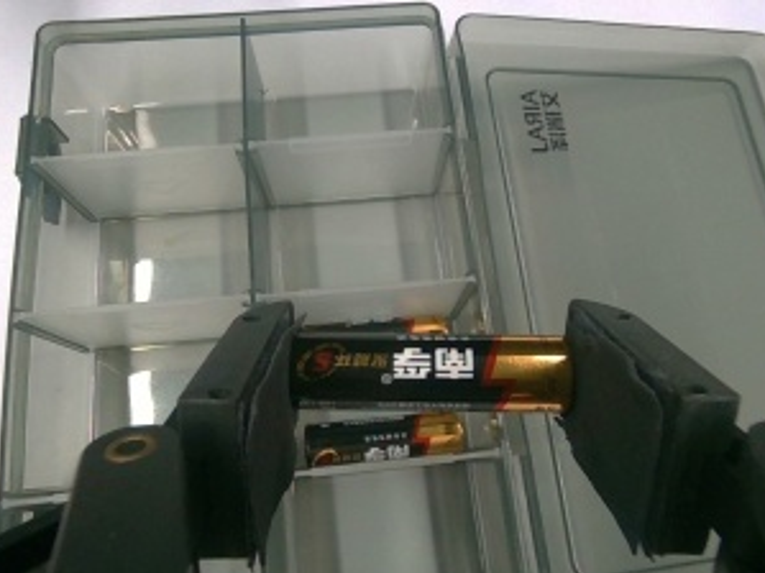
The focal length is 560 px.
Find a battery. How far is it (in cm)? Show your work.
Position in the image: (405, 372)
Endpoints: (293, 369), (569, 375)
Size in pixels = √((569 − 293)² + (375 − 369)²) = 276 px
True size ≈ 4.2 cm
Distance from the camera = focal length × true size ÷ size in pixels = 560 × 4.2 ÷ 276 = 8.5 cm
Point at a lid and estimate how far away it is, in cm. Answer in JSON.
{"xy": [653, 200], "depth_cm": 21.2}
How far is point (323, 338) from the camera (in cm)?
8.4
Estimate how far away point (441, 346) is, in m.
0.083
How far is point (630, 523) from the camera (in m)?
0.073
